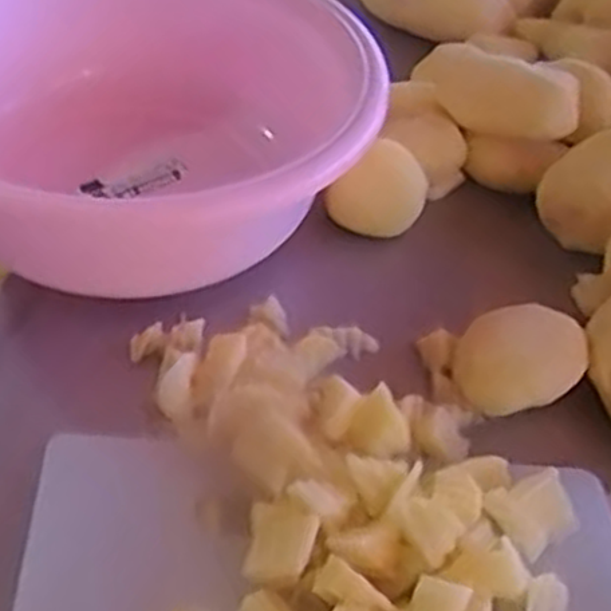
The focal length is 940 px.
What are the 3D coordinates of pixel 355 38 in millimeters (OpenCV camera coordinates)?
(30, -158, 544)

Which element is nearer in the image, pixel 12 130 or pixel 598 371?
pixel 598 371

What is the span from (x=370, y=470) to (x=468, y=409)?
0.09 metres

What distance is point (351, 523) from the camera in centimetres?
41.2

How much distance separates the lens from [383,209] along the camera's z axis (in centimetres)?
55.0

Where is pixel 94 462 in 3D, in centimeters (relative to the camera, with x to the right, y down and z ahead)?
(-9.6, 7.0, 43.6)

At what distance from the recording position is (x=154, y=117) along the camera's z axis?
1.989 ft

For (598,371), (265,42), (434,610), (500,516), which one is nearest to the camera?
(434,610)

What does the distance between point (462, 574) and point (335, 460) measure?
7.1 centimetres

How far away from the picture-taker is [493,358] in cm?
49.3

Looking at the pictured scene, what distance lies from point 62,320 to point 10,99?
193 millimetres

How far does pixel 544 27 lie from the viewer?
72.9cm

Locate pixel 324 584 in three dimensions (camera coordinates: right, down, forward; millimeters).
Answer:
(6, 106, 386)

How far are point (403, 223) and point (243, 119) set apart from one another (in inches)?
5.00

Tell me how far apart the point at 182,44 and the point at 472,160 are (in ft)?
0.67

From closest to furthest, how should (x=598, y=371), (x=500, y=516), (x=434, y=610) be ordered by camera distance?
1. (x=434, y=610)
2. (x=500, y=516)
3. (x=598, y=371)

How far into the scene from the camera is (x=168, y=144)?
605 millimetres

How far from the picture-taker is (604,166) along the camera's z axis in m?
0.55

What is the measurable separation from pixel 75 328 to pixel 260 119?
186 millimetres

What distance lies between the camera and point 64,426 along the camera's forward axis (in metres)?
0.45

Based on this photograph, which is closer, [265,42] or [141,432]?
[141,432]

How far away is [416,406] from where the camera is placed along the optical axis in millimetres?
473
